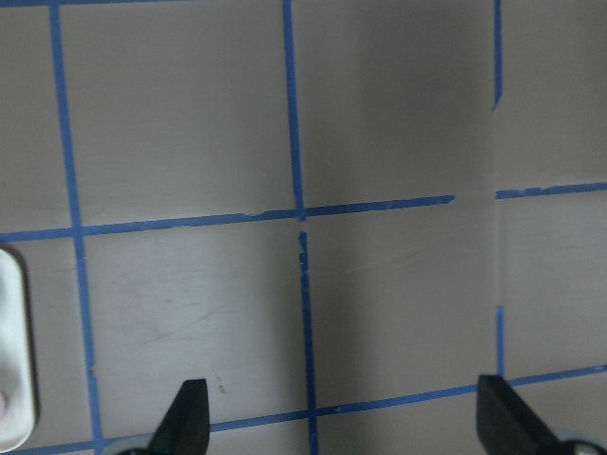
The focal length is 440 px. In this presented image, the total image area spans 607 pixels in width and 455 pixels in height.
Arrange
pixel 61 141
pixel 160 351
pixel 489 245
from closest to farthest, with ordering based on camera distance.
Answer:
pixel 61 141, pixel 160 351, pixel 489 245

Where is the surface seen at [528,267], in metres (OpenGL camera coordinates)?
(0.276, -0.048, -0.546)

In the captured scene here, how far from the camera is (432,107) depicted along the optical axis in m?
0.511

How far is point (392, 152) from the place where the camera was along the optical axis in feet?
1.669

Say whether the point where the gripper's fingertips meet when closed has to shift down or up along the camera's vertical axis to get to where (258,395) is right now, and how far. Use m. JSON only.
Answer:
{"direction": "down", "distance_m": 0.137}

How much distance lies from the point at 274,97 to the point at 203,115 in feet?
0.262

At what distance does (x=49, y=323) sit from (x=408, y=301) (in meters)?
0.403

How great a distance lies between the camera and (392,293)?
0.524 meters

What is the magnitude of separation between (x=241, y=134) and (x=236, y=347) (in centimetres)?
24.1

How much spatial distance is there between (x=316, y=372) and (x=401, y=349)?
10.7cm

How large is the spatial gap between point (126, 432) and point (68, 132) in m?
0.336

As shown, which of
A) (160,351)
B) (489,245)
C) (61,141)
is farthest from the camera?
(489,245)

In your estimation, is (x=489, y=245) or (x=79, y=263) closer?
(x=79, y=263)

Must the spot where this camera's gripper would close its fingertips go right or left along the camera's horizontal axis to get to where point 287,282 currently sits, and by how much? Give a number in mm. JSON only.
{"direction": "left", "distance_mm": 34}

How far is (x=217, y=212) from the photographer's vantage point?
19.20 inches

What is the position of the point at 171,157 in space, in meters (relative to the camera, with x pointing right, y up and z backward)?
(-0.146, 0.077, -0.476)

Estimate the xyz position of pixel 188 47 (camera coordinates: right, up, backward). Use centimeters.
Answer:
(-12.6, 19.3, -46.8)

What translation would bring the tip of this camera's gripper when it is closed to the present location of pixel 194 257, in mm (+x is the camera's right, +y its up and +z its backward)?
(-136, 26, -328)

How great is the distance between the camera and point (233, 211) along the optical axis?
490 millimetres

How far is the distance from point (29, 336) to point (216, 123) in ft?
0.999

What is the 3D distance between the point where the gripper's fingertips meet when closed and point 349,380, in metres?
0.388

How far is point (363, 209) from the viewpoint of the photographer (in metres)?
0.510

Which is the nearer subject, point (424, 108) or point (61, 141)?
point (61, 141)

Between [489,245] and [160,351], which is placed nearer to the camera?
[160,351]

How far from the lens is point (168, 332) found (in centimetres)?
49.2

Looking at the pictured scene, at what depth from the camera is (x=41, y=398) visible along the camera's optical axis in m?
0.478

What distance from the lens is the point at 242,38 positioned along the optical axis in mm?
475
